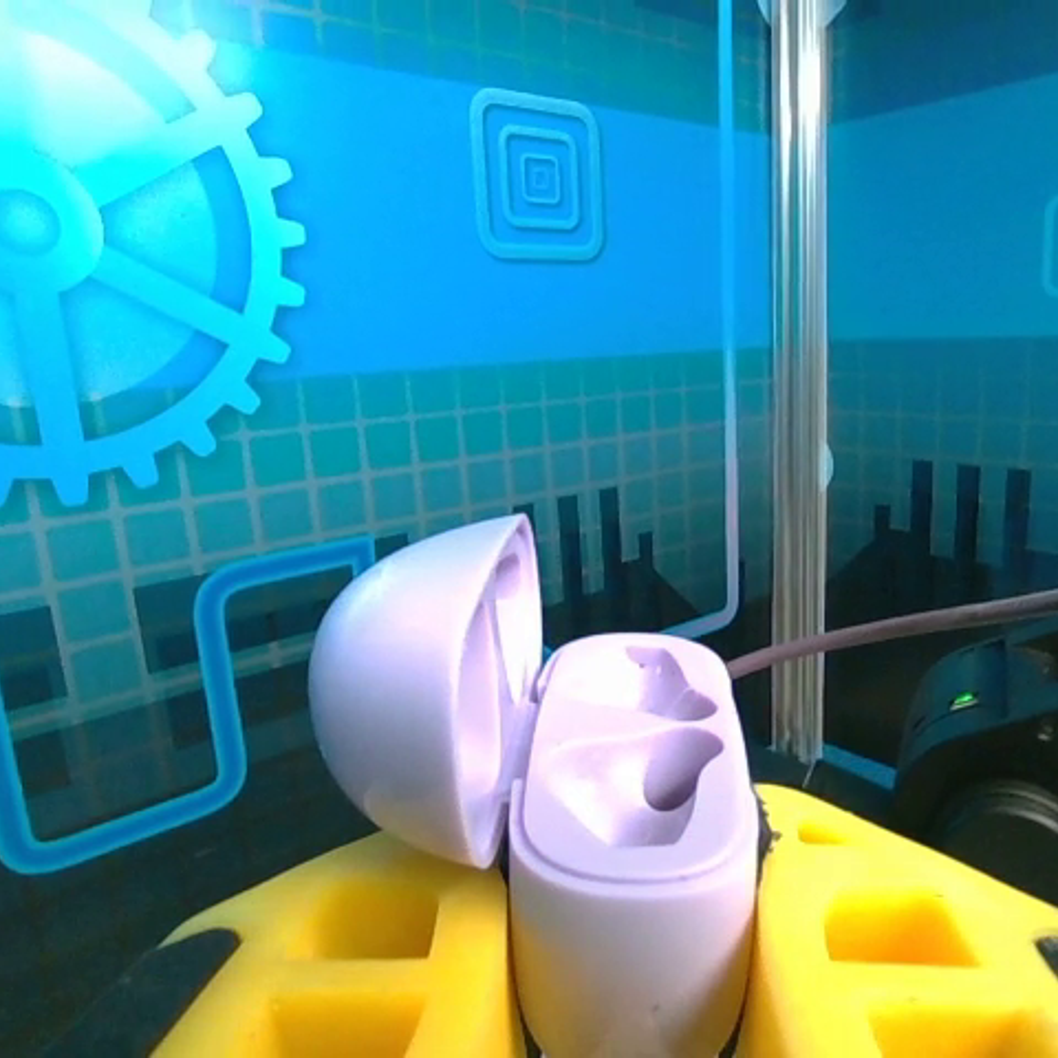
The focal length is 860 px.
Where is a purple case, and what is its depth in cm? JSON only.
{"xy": [633, 818], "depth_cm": 7.3}
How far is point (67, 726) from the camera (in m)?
0.473
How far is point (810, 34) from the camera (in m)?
0.748
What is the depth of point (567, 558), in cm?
69.7
